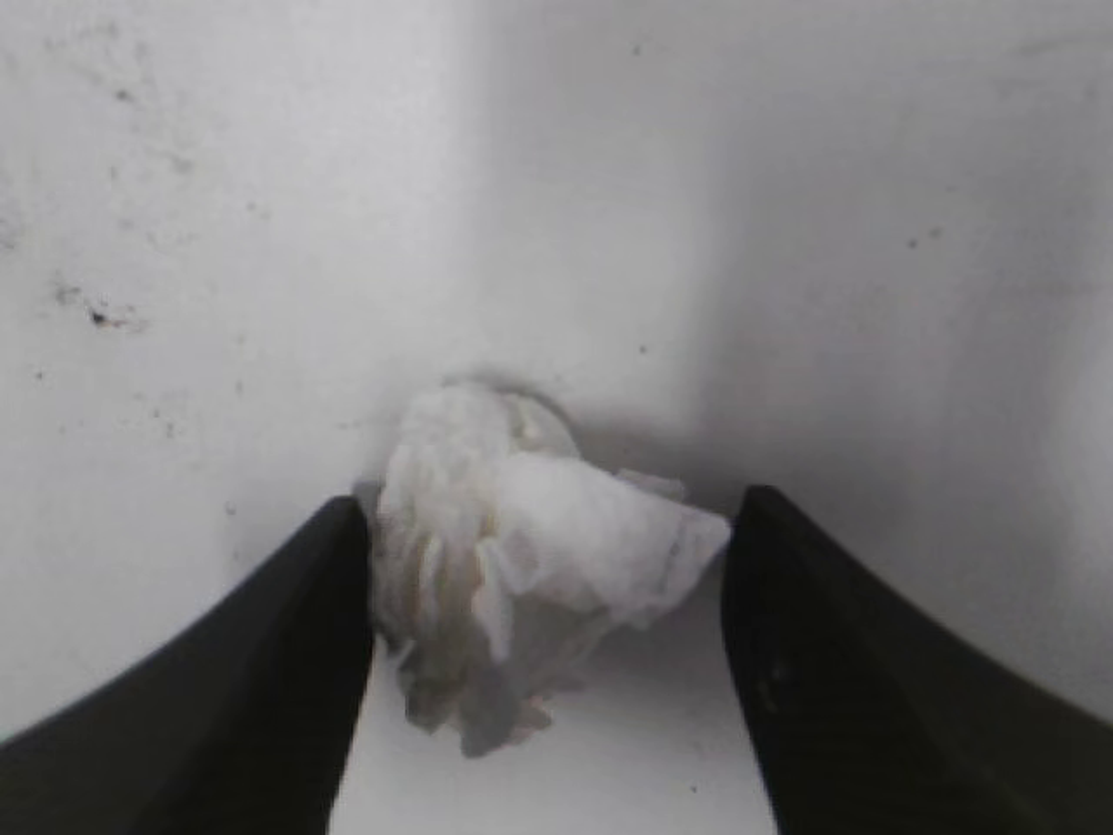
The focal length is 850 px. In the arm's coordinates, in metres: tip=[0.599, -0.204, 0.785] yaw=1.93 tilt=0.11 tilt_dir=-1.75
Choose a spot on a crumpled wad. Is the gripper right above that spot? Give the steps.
Crumpled wad: pixel (513, 557)
Going straight down, the gripper lands at: (552, 565)
Gap right in the picture: about -0.003 m
Gap up in the picture: about 0.009 m
Picture right, in the arm's axes = (cos(yaw), sin(yaw)) = (cos(1.93), sin(1.93)) = (-0.352, 0.936)
Picture up, in the arm's axes = (-sin(yaw), cos(yaw)) = (-0.936, -0.352)
Move = gap right * picture right + gap up * picture up = -0.003 * (-0.352, 0.936) + 0.009 * (-0.936, -0.352) = (-0.007, -0.006) m
New position = tip + move = (0.599, -0.204) + (-0.007, -0.006) = (0.592, -0.210) m
Length of the move = sqrt((-0.007)^2 + (-0.006)^2) = 0.009 m
Lined up (within 0.02 m)? 0.009 < 0.02, so yes
